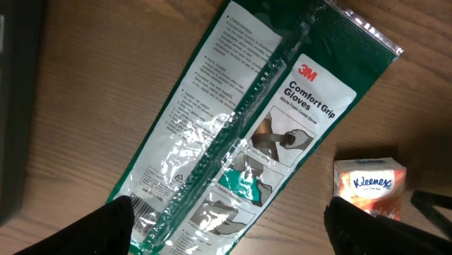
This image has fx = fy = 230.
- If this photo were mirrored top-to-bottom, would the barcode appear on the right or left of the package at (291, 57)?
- Left.
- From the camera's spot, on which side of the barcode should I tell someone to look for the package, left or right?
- Right.
